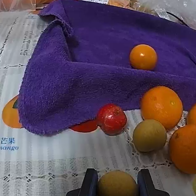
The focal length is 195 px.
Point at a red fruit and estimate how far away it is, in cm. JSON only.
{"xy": [111, 119], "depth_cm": 14.8}
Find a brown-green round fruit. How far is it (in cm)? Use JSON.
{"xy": [117, 189], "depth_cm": 10.7}
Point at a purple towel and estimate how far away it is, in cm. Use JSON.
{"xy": [120, 58], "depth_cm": 23.4}
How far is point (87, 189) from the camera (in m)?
0.095
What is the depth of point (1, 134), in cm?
12.8
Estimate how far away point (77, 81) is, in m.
0.142
